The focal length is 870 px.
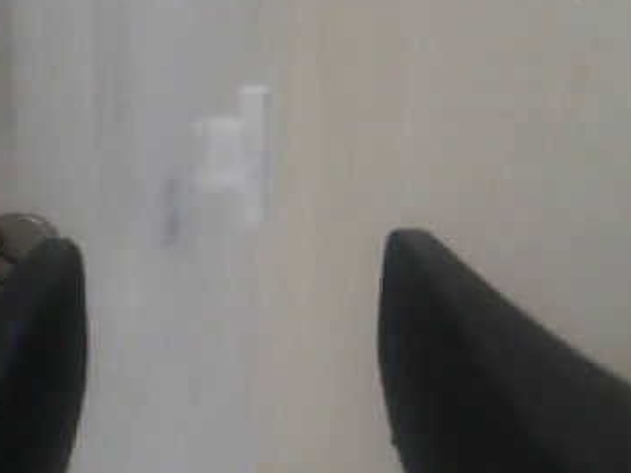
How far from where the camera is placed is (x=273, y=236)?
36.8 centimetres

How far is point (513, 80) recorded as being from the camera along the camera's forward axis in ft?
1.09

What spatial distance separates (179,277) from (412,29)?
0.475 ft

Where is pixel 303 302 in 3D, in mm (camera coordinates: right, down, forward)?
(-5, 27, 373)

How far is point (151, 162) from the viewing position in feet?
1.20

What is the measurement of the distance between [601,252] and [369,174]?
9.0cm

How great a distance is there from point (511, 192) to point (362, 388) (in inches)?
4.08

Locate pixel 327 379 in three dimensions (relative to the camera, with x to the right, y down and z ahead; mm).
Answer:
(4, 60, 381)

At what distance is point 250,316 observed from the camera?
38.0 centimetres

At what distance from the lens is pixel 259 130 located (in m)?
0.36

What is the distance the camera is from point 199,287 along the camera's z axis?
1.251 feet

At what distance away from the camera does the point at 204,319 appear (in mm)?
385

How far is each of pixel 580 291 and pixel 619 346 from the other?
2.5cm

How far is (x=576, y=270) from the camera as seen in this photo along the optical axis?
0.34 meters

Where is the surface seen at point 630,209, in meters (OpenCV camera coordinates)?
(0.114, -0.011, 0.335)

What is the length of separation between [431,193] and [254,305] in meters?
0.09

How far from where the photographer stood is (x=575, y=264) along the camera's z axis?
13.58 inches

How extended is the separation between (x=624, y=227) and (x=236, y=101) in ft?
0.51
